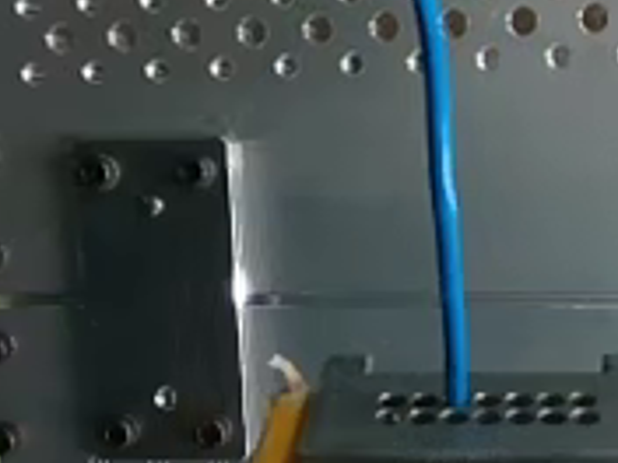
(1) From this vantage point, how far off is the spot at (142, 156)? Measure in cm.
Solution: 33.0 cm.
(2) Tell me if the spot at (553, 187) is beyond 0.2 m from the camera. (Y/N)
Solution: Y.
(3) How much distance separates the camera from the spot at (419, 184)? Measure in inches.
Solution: 12.2 in.
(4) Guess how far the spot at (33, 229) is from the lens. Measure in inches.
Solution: 13.7 in.
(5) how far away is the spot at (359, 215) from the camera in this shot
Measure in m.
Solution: 0.316 m.
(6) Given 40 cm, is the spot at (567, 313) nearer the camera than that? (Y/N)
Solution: Y.
